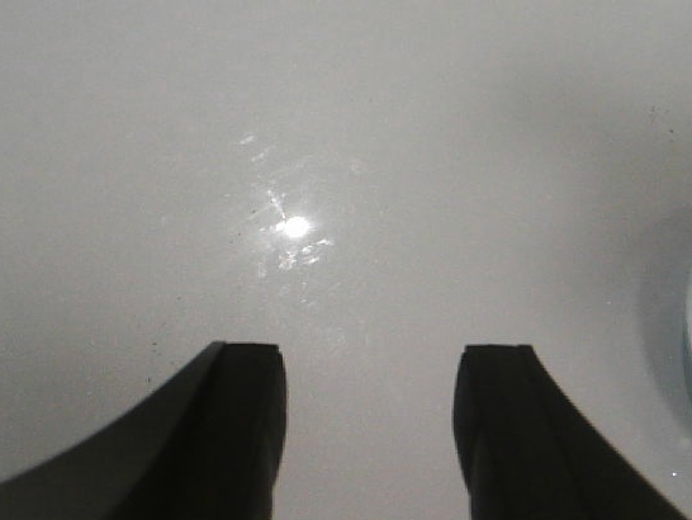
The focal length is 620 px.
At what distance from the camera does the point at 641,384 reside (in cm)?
33.6

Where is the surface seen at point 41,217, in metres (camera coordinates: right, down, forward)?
(-0.194, -0.027, 0.407)

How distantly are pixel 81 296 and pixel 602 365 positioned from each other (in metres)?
0.304

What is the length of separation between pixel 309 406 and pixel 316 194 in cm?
13.5

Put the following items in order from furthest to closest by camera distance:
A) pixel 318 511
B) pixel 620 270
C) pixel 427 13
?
pixel 427 13
pixel 620 270
pixel 318 511

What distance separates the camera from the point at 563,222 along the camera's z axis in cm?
38.1

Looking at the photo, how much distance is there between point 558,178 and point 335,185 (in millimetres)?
144

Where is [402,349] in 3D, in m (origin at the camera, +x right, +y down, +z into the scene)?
(0.032, 0.051, 0.353)

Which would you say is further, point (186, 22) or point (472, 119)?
point (186, 22)

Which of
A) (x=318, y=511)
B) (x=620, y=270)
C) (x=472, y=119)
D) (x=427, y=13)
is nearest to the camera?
(x=318, y=511)

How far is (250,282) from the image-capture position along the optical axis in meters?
0.377

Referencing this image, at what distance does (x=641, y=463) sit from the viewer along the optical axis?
320 mm

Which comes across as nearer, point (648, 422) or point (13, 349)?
point (648, 422)

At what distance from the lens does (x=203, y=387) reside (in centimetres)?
10.0

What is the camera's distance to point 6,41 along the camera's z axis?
1.562ft

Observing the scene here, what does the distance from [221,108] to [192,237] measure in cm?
10.2

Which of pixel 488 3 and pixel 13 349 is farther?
pixel 488 3

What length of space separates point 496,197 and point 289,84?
0.550 ft

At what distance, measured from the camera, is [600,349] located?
1.136 feet

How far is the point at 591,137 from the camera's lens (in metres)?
0.407

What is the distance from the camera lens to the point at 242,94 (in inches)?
17.34

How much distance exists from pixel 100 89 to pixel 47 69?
4.7cm

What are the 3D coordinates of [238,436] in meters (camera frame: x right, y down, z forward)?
(-0.015, 0.025, 0.090)
